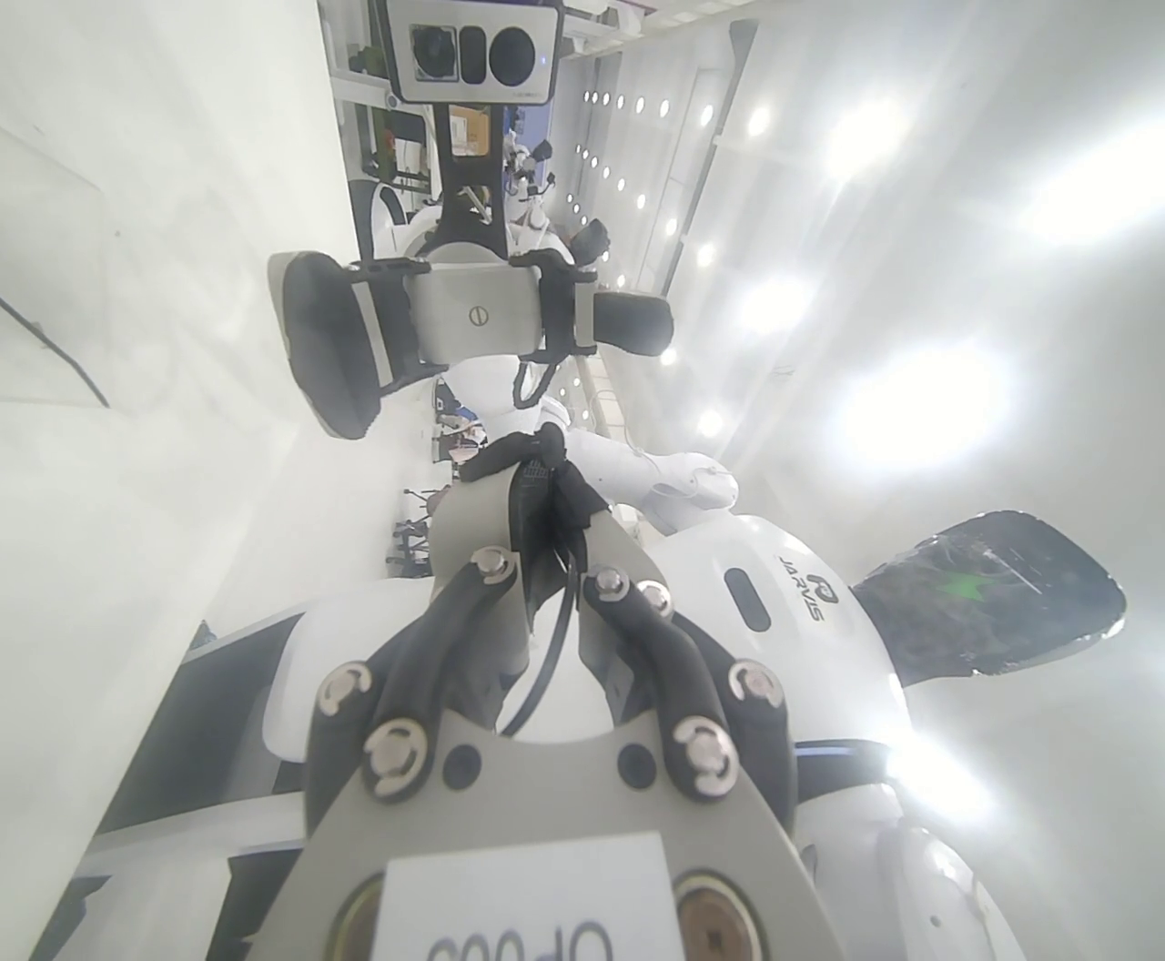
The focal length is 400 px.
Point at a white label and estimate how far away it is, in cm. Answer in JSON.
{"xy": [596, 899], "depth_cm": 4.4}
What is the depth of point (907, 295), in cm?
348.7
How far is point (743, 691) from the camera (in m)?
0.071
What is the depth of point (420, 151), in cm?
240.5
